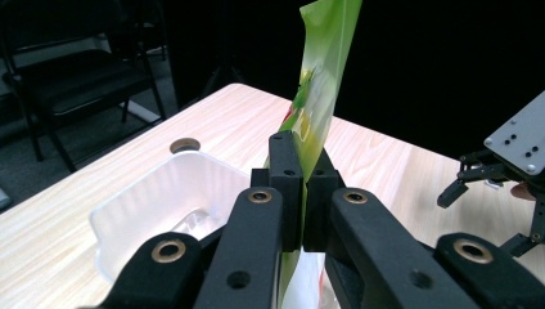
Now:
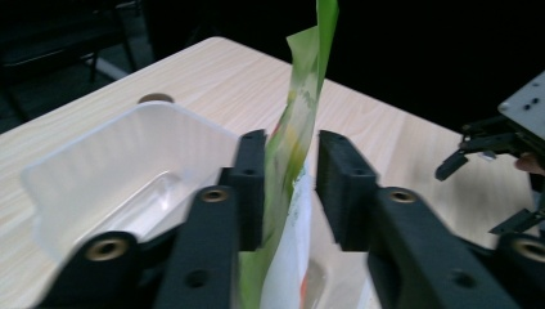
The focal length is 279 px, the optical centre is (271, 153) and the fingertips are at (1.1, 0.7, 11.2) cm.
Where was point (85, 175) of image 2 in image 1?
[133, 214]
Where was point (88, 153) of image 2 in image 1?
[136, 197]
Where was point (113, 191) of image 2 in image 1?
[153, 226]
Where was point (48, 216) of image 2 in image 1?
[105, 248]
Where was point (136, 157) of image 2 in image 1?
[172, 197]
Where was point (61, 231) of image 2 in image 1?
[114, 259]
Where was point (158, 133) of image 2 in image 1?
[190, 176]
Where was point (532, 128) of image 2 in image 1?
[513, 160]
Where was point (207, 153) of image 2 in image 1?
[230, 192]
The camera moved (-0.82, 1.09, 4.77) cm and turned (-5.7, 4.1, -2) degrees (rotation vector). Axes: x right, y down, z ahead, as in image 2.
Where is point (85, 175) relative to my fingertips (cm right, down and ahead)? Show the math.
Match in image 1: (133, 214)
Lens distortion: small
Corrected for the turn = (133, 214) rotated by (5.7, -4.1, 2) degrees = (108, 182)
Disparity in x = 108 − 85 = 23 px
Pixels from centre = 108 − 271 = -163 px
Depth = (focal length × move right − pixels from centre × move ahead) / disparity = (279 × (-0.82) − (-163) × 4.77) / 23 = (-228.78 − (-777.51)) / 23 = 548.73 / 23 = 23.9 cm
Right of the camera ≈ -16.1 cm
Down from the camera ≈ 1.9 cm
Offset = (right, down, depth) − fingertips = (-16.1, 1.9, 23.9) − (1.1, 0.7, 11.2) = (-17.2, 1.2, 12.7) cm
Between the fingers? no
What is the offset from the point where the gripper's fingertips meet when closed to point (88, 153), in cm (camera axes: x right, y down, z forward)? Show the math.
Match in image 1: (136, 197)
Lens distortion: small
Corrected for the turn = (136, 197) rotated by (5.7, -4.1, 2) degrees = (111, 165)
Disparity in x = 111 − 88 = 23 px
Pixels from centre = 111 − 271 = -160 px
Depth = (focal length × move right − pixels from centre × move ahead) / disparity = (279 × (-0.82) − (-160) × 4.77) / 23 = (-228.78 − (-763.2)) / 23 = 534.42 / 23 = 23.2 cm
Right of the camera ≈ -15.4 cm
Down from the camera ≈ 0.0 cm
Offset = (right, down, depth) − fingertips = (-15.4, 0.0, 23.2) − (1.1, 0.7, 11.2) = (-16.5, -0.7, 12.0) cm
Between the fingers? no
